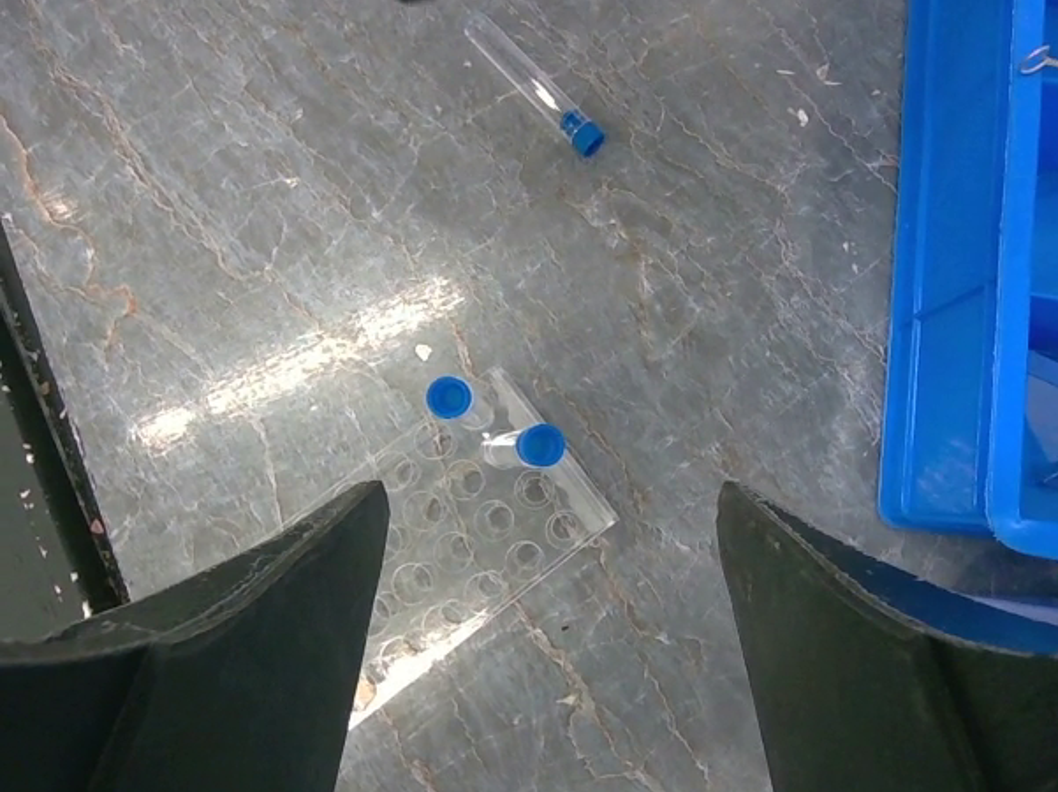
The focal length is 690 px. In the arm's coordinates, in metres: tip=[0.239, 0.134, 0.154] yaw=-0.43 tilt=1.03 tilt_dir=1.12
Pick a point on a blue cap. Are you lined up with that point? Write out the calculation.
Blue cap: pixel (541, 444)
Going straight down, the gripper lands at: (541, 516)
Gap right in the picture ≈ -0.001 m
Gap up in the picture ≈ 0.019 m
Picture right, in the arm's axes = (cos(yaw), sin(yaw)) = (cos(-0.43), sin(-0.43)) = (0.909, -0.417)
Picture up, in the arm's axes = (-sin(yaw), cos(yaw)) = (0.417, 0.909)
Move = gap right × picture right + gap up × picture up = -0.001 × (0.909, -0.417) + 0.019 × (0.417, 0.909) = (0.007, 0.018) m
Goal = tip + move = (0.239, 0.134) + (0.007, 0.018) = (0.246, 0.152) m
Distance to move = √(0.007² + 0.018²) = 0.019 m
Lined up (within 0.02 m)? 0.019 < 0.02, so yes
